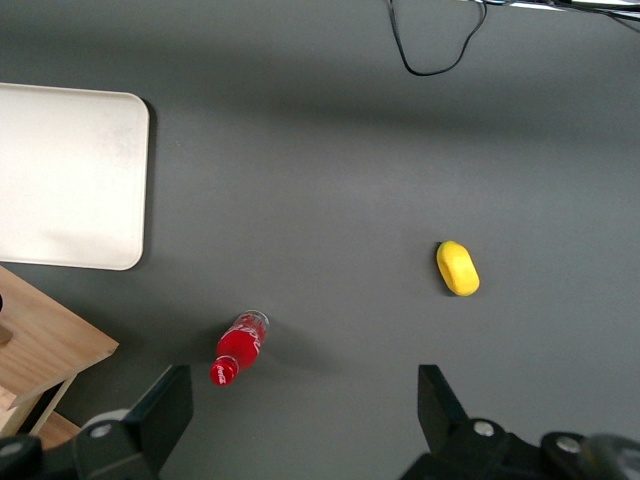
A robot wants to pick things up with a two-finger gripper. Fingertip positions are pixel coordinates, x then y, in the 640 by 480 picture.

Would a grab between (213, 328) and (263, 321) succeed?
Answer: No

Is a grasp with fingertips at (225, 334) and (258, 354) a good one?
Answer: No

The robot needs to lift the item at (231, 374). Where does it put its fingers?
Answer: [[209, 353], [246, 375]]

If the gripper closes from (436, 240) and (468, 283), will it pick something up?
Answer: No

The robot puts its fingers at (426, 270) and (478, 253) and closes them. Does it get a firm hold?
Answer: Yes

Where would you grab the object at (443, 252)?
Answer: [[430, 259], [482, 277]]

